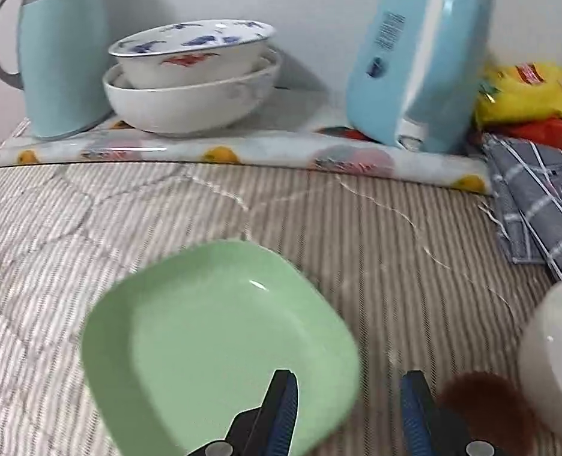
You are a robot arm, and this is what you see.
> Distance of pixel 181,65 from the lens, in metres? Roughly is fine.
Depth: 0.31 metres.
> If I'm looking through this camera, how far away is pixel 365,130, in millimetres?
Pixel 365,130 sits about 386 millimetres away.
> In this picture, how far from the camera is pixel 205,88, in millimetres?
It's roughly 308 millimetres from the lens.
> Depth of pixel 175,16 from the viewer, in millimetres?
About 426 millimetres from the camera.
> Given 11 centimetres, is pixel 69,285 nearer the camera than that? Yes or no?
No.
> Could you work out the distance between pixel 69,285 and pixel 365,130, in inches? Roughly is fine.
13 inches
